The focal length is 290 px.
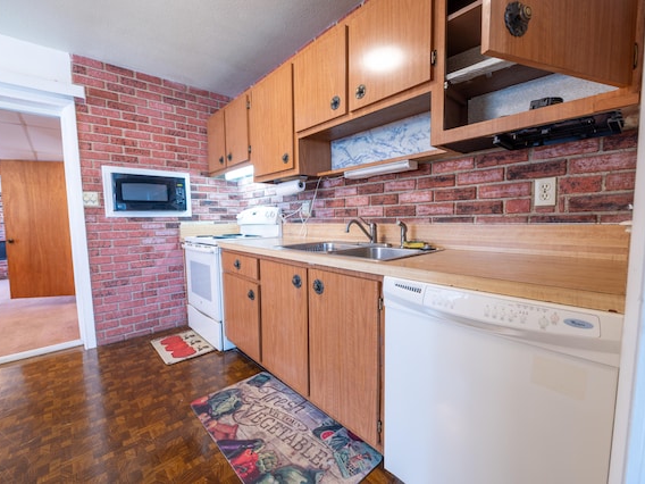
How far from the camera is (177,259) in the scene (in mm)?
2744

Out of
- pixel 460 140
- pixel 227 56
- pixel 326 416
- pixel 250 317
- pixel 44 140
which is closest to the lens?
pixel 460 140

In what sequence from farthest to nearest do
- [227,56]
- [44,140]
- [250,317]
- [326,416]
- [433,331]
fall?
1. [44,140]
2. [227,56]
3. [250,317]
4. [326,416]
5. [433,331]

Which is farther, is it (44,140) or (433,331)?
(44,140)

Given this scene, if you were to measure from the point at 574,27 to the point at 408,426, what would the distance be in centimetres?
129

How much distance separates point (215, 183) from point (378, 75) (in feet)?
6.95

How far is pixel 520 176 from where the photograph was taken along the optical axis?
1280 mm

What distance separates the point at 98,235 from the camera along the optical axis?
232 cm

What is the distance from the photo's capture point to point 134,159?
8.07 ft

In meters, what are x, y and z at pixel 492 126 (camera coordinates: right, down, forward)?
(0.61, -0.42, 1.06)

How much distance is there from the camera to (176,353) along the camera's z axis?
2.19m

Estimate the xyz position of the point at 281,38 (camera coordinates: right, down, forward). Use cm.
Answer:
(-31, -148, 205)

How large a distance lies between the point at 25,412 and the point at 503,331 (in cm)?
234

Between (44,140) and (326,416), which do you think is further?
(44,140)

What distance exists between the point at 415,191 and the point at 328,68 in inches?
33.2

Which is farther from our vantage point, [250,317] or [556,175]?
[250,317]

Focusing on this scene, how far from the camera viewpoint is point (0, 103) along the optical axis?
6.42 feet

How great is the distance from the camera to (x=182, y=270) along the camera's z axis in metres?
2.77

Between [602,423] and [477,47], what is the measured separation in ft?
4.78

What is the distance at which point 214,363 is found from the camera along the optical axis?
2062 mm

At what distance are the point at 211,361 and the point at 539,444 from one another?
1949 millimetres

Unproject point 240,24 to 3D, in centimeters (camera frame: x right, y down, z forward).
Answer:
(-56, -145, 188)

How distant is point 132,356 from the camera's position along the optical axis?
2170mm
